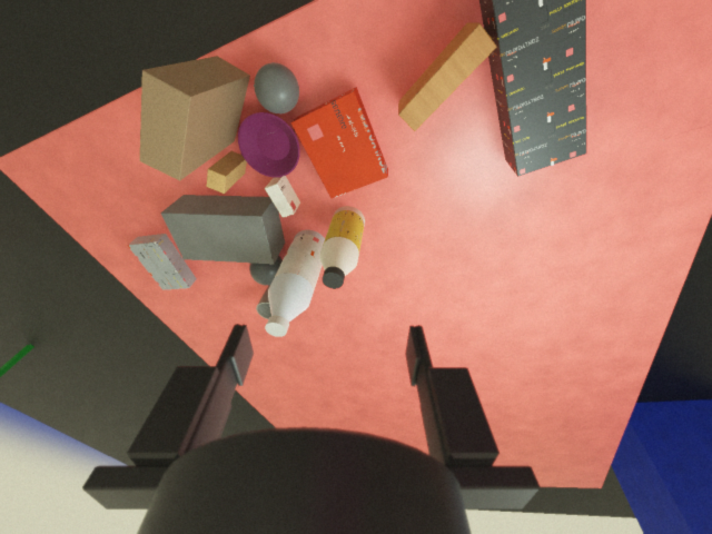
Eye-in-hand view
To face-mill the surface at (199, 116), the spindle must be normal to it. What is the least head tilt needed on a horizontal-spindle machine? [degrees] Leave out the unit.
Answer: 0
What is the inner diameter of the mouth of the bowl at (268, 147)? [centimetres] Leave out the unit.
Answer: 8.7
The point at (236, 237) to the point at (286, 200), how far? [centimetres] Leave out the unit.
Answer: 10.7
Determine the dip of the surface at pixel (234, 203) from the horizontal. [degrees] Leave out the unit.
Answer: 90
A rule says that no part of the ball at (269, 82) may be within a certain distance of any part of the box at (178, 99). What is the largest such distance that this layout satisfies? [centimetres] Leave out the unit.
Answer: 1.8
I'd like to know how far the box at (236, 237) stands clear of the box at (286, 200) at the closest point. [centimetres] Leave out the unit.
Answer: 1.4
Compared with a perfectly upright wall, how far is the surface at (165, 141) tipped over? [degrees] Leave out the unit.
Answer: 90
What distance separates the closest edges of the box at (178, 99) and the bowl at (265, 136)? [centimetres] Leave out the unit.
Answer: 1.0
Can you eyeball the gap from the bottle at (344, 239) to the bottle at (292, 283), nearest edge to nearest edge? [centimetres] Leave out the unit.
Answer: 3.3
